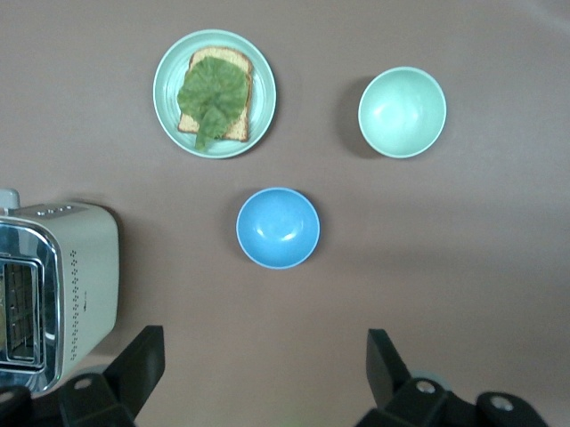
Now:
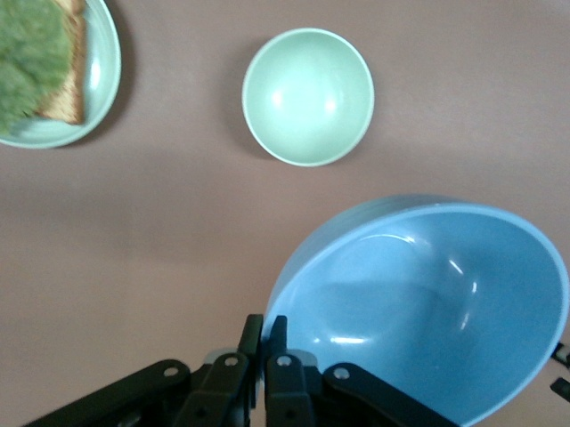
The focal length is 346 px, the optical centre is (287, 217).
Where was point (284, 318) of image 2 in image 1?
on the gripper
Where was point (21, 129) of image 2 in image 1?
[208, 148]
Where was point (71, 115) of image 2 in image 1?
[243, 135]
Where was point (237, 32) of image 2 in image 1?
[346, 75]
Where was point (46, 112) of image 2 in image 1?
[228, 134]
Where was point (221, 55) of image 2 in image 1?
[336, 90]
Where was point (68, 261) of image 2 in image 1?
[228, 238]
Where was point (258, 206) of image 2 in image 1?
[363, 193]
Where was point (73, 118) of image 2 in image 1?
[244, 137]
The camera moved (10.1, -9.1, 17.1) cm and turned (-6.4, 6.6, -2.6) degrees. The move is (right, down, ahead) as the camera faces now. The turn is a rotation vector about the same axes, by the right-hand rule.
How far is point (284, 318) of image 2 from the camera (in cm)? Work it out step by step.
Match in image 1: it moves with the camera, so can't triangulate
Depth by eye ≈ 15.4 cm
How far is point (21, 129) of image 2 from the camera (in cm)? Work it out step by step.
Match in image 1: (208, 148)
Lens distortion: small
Without the rotation = (208, 148) rotated by (6.4, -6.6, 2.6) degrees = (166, 99)
Shift in x = 166 - 21 = 145 px
Pixels from centre = 166 - 287 = -121 px
Depth = (focal length × move right - pixels from centre × move ahead) / shift = (346 × 10.1 - (-121) × 17.1) / 145 = (3494.6 - (-2069.1)) / 145 = 5563.7 / 145 = 38.4 cm
